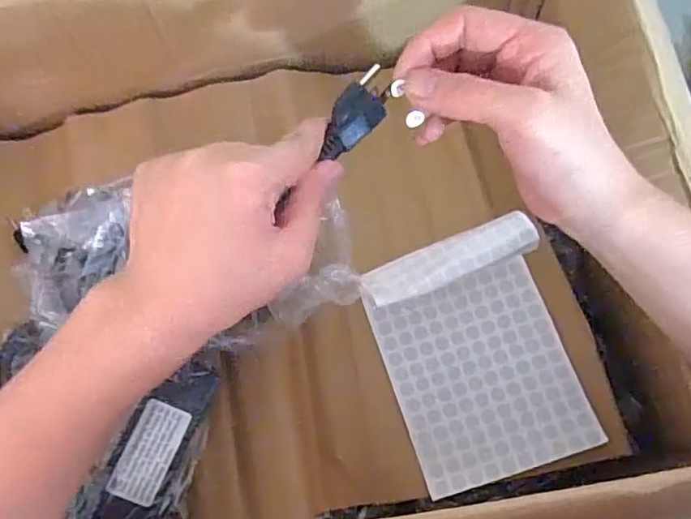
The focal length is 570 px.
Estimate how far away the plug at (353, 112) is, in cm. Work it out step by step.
Edge pixels: (388, 88), (317, 159)
Physical span ≈ 5.7 cm
Apparent span = sqrt((388 - 317)^2 + (159 - 88)^2) = 100 px
Depth = focal length * physical span / apparent span = 570 * 5.7 / 100 = 32.5 cm
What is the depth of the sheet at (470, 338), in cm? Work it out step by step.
Edge pixels: (442, 239), (521, 473)
Physical span ≈ 17.2 cm
Apparent span = sqrt((521 - 442)^2 + (473 - 239)^2) = 247 px
Depth = focal length * physical span / apparent span = 570 * 17.2 / 247 = 39.7 cm
